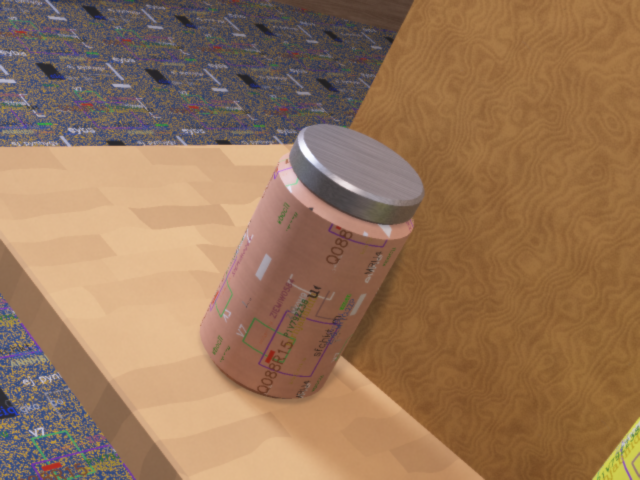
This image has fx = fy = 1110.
**Please report the distance between the lens and the jar at (310, 261).
1: 21 inches 2: 45 inches**
1

**depth of the spot at (10, 80)
1: 244 inches 2: 101 inches 3: 157 inches**
2

**How far off is the spot at (54, 313) from whoever took this picture?
1: 87 inches 2: 23 inches 3: 44 inches**
2

**What's the z-distance of the spot at (473, 260) from the camera?
1: 23 inches 2: 8 inches 3: 13 inches 4: 5 inches**
1

**For the log: distance between the spot at (473, 260) and the jar at (310, 261)? A rough figure will do.**
4 inches

**What distance is the spot at (484, 54) from the camera at?
1: 10 inches 2: 22 inches**
2

**Does the gap between the lens and the spot at (130, 323) exceed 51 inches?
1: Yes 2: No**
2

